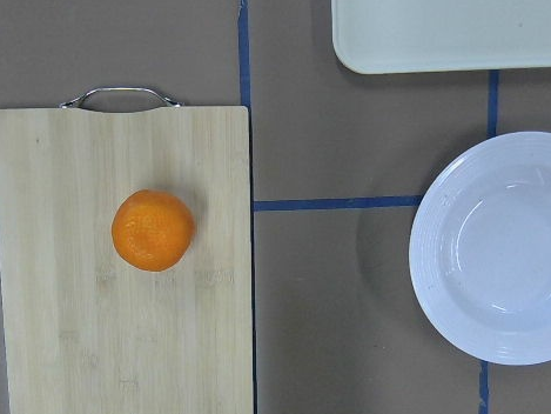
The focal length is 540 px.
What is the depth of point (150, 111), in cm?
51.6
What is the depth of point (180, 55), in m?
0.515
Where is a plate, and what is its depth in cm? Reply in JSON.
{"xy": [515, 240], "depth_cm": 54.2}
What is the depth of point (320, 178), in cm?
53.4
